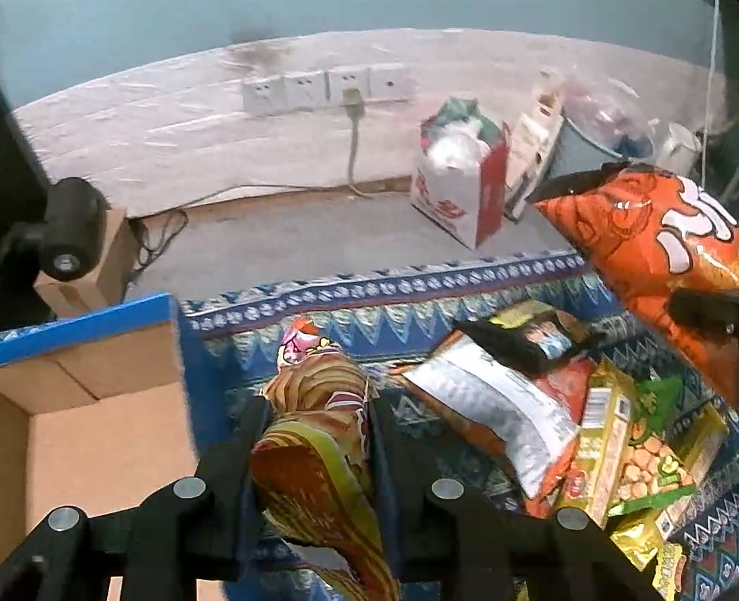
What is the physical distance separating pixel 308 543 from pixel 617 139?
3.002 ft

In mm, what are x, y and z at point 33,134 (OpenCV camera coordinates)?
(-697, -359, 630)

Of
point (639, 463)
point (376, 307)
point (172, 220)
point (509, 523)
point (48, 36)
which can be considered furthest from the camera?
point (172, 220)

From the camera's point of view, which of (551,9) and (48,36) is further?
(551,9)

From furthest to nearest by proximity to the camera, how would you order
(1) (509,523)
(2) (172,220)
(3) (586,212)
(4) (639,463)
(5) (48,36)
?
(2) (172,220) > (5) (48,36) > (4) (639,463) > (3) (586,212) > (1) (509,523)

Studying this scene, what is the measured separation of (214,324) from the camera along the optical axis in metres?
0.36

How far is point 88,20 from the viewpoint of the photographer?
0.50 meters

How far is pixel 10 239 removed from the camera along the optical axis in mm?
592

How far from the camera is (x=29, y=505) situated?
0.25 meters

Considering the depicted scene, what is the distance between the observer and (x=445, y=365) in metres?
0.30

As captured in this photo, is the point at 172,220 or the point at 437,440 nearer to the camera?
the point at 437,440

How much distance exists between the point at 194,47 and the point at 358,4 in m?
0.31

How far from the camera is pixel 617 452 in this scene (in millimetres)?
253

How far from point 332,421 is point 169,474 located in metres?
0.26

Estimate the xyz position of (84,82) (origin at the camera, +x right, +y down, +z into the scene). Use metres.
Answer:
(-0.531, -0.427, 0.591)

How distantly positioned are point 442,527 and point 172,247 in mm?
955

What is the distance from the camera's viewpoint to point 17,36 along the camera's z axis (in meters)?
0.45

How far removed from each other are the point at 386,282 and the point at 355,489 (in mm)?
292

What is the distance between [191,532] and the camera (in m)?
0.07

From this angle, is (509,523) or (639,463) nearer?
(509,523)

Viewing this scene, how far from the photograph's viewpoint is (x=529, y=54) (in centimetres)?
75.7

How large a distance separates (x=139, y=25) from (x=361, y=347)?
0.69 meters

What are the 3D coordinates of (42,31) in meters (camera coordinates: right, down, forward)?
(-0.575, -0.500, 0.472)
